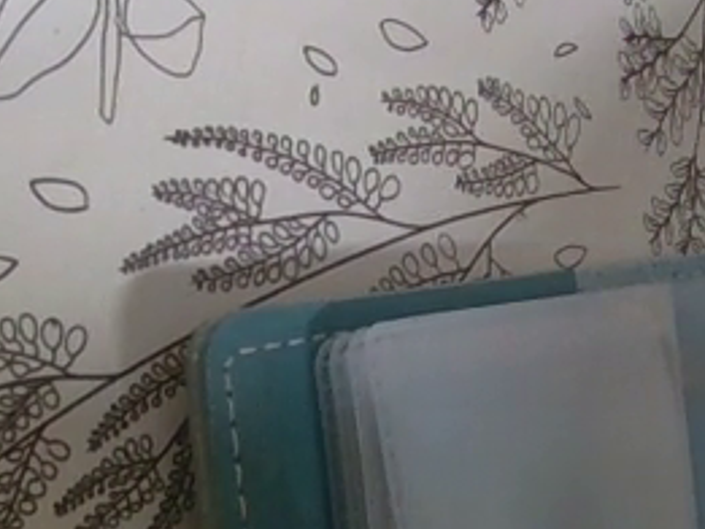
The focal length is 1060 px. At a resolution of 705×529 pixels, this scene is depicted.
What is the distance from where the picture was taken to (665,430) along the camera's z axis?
0.423 feet

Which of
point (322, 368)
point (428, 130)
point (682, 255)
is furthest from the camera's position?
point (682, 255)

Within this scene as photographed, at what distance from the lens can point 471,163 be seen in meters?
0.128

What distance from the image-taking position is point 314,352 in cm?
9.8

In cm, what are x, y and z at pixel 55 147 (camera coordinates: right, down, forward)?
(-2.7, -1.0, 9.4)

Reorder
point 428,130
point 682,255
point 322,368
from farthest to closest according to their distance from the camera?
point 682,255 > point 428,130 > point 322,368

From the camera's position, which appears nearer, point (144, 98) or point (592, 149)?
point (144, 98)

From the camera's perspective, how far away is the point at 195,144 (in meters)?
0.103

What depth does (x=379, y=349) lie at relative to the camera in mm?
100

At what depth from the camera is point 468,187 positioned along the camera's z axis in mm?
128

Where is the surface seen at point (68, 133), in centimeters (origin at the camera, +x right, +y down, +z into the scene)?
(-2.6, -1.2, 9.5)

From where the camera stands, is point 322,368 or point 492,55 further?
point 492,55

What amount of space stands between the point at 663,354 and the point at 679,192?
0.114 ft

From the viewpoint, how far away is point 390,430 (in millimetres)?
100

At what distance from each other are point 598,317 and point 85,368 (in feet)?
0.198

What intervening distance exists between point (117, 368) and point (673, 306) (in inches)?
2.83

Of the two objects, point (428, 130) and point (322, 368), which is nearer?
point (322, 368)

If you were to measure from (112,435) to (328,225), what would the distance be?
33 millimetres

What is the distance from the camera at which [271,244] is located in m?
0.108

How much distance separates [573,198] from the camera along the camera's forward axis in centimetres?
14.0

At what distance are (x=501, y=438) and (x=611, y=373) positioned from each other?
20mm

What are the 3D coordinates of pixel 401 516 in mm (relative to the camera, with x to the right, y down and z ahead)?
(5, 24, 100)

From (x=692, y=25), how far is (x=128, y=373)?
10.8 centimetres
